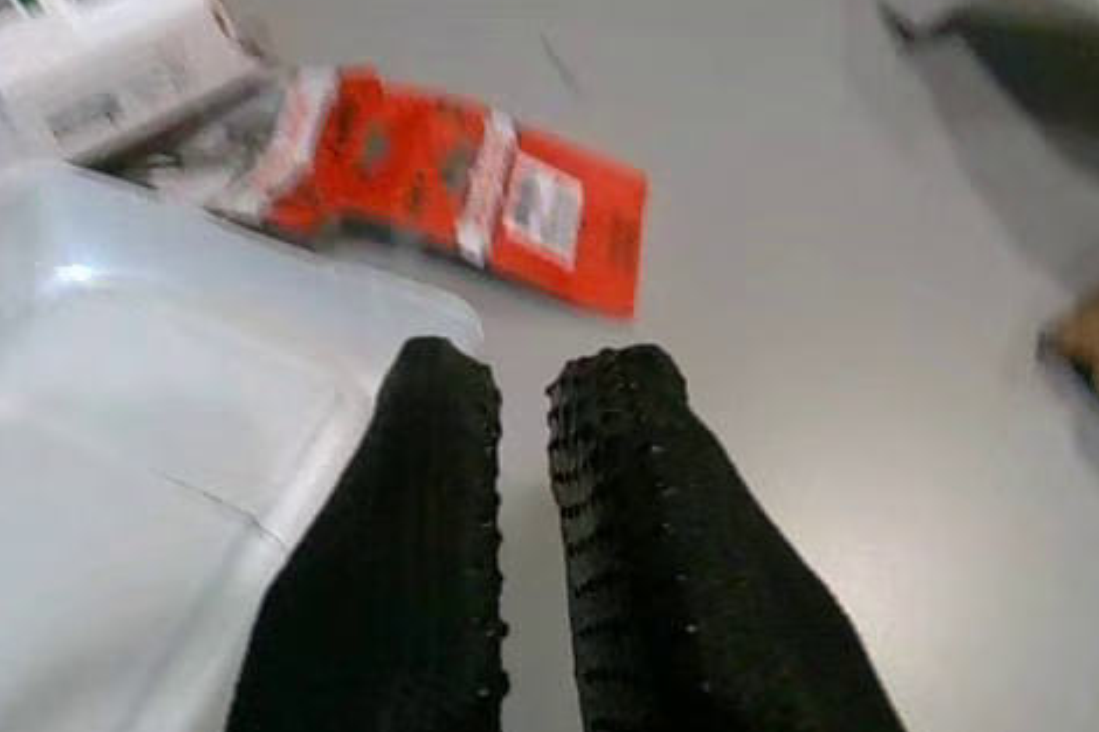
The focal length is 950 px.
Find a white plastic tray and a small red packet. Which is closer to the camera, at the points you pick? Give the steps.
White plastic tray: at (8, 503), depth ≈ 16.1 cm
Small red packet: at (536, 211), depth ≈ 24.0 cm
Compare the depths: 16.1 < 24.0
Answer: white plastic tray
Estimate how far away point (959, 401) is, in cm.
21.0
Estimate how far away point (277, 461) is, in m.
0.166
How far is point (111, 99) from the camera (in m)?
0.217
